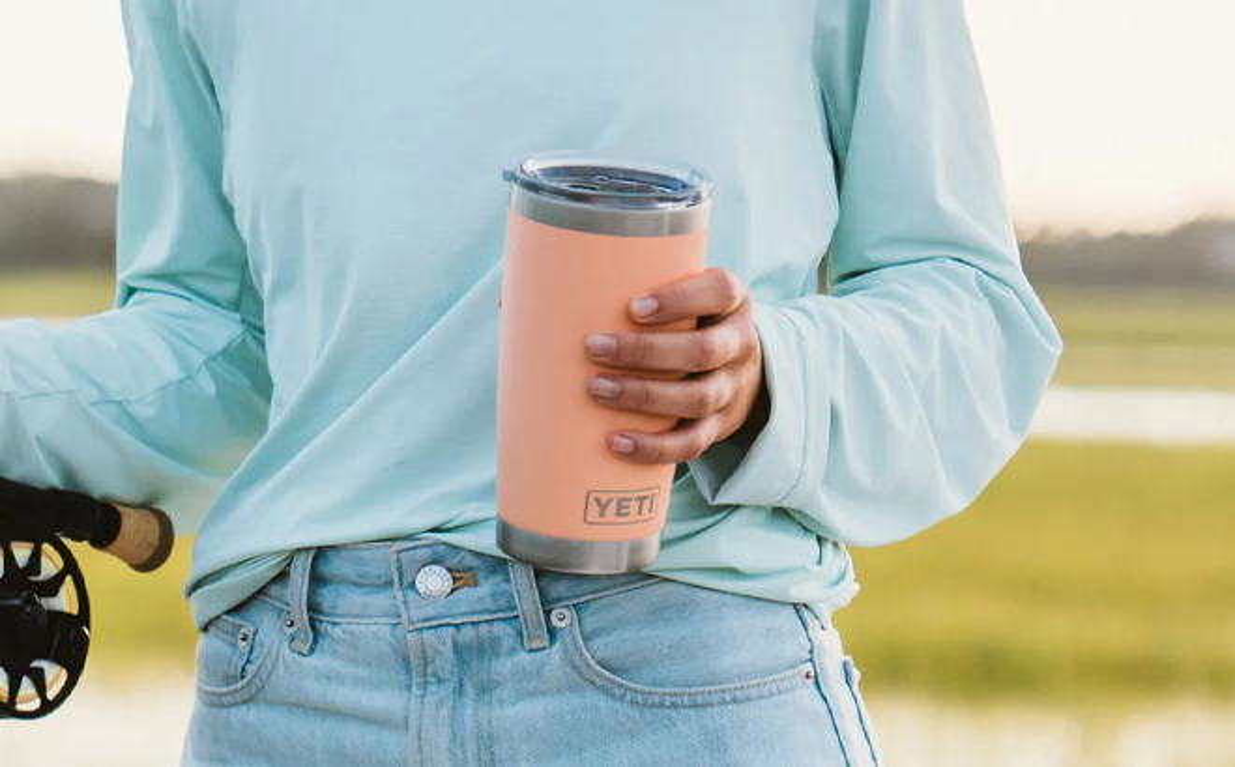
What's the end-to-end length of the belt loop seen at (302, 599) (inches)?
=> 2.0 inches
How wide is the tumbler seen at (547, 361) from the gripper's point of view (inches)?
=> 3.0 inches
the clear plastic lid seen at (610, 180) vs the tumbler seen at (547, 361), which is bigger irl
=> The tumbler
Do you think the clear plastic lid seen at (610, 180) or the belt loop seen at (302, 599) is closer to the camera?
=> The clear plastic lid
